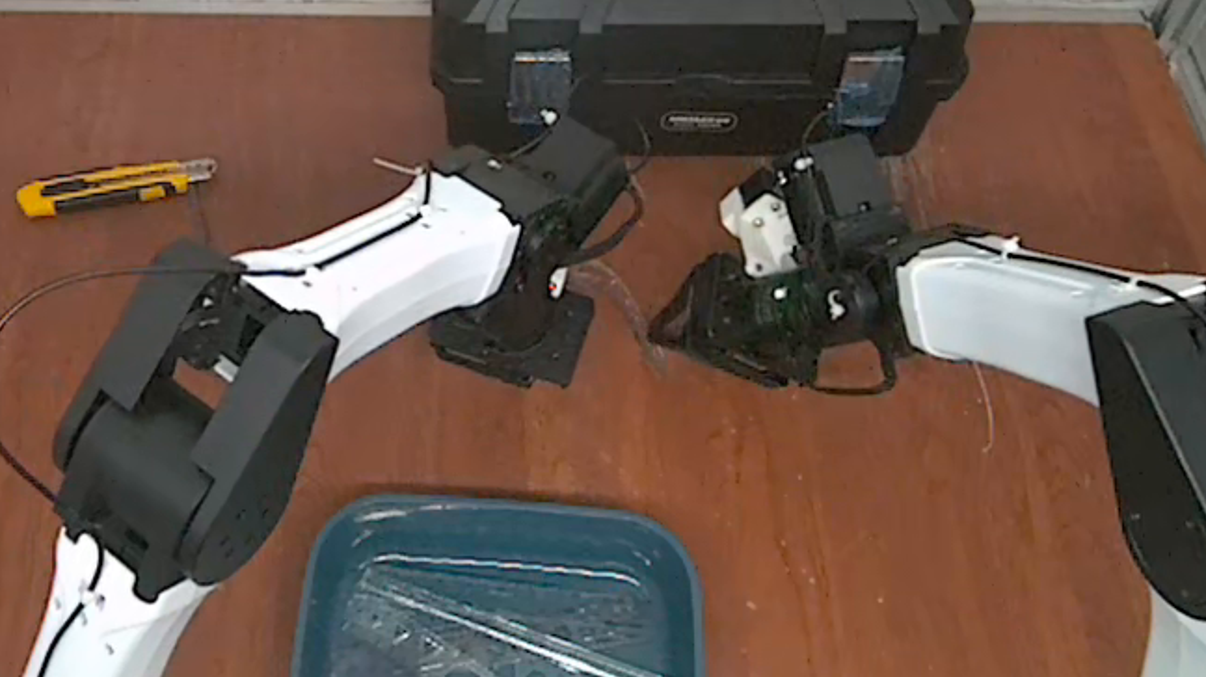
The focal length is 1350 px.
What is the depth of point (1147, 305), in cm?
57.5
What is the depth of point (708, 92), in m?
1.04
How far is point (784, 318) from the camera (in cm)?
87.6
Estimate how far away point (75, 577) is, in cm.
60.2
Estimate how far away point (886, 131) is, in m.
1.08
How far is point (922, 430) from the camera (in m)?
0.98
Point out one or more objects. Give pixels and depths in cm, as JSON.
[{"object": "black plastic toolbox", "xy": [788, 6], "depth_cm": 100.7}, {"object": "teal plastic tray", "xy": [440, 635], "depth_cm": 87.2}, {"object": "yellow utility knife", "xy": [108, 183], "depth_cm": 110.4}]
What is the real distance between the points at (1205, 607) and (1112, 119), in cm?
71.7
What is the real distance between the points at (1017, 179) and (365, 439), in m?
0.58
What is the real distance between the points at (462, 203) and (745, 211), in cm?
31.4
